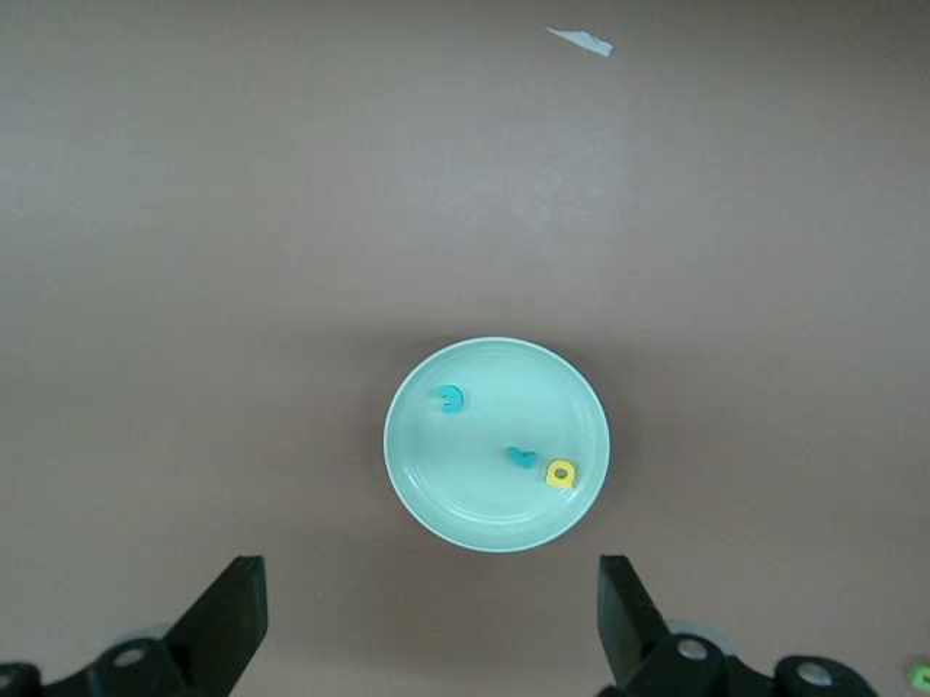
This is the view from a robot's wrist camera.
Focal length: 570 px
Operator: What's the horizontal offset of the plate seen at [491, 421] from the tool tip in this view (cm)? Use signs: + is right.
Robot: 3.0
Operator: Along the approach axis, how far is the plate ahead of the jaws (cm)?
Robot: 34.6
